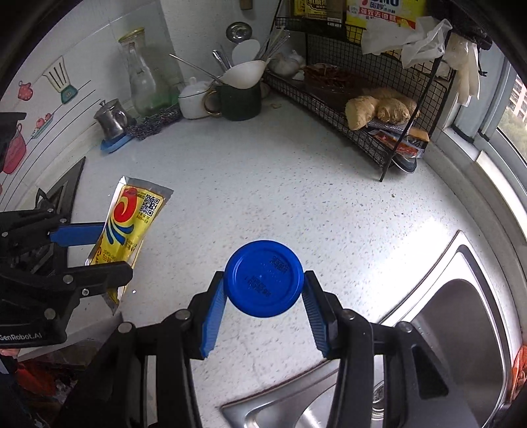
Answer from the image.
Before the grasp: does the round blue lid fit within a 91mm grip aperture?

Yep

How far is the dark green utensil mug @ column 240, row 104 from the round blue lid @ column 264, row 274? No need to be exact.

339mm

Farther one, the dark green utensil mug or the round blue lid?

The dark green utensil mug

